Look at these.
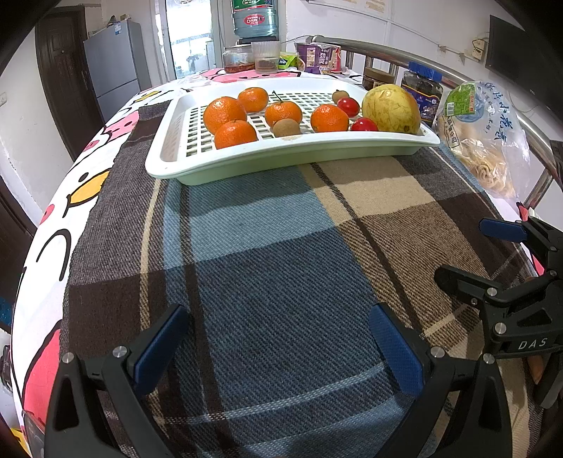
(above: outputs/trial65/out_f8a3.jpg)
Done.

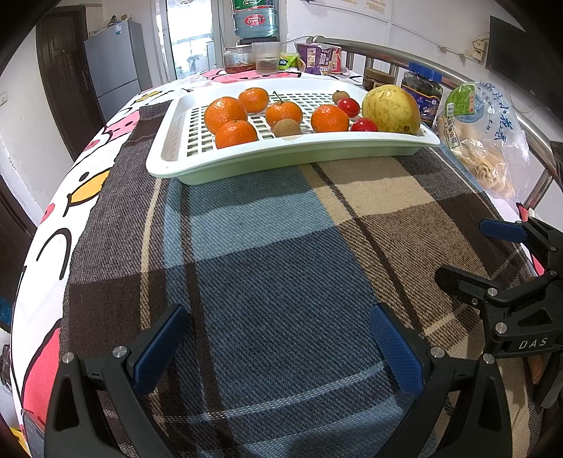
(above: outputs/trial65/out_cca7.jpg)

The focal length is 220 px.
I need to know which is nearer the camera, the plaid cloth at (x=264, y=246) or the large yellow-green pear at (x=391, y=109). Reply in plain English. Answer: The plaid cloth is nearer the lens.
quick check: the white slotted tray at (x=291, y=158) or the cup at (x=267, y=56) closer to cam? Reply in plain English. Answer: The white slotted tray sits closer.
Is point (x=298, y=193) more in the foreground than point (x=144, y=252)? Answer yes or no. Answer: no
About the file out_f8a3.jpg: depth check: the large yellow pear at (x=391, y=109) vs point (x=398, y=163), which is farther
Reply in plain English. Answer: Point (x=398, y=163), by depth.
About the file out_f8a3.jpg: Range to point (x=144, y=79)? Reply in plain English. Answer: 57.7 inches or so.
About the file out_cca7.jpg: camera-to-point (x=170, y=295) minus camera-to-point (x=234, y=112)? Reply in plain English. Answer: Depth difference is -2.5 inches.
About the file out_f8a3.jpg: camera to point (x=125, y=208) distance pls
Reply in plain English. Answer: Its depth is about 6.3 inches.
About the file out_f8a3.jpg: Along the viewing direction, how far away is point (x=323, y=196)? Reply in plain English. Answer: About 6.4 inches.
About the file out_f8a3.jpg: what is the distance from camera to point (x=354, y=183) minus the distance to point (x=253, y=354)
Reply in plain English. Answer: 3.0 inches farther.
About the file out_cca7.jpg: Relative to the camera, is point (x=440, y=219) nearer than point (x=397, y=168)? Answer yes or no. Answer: yes
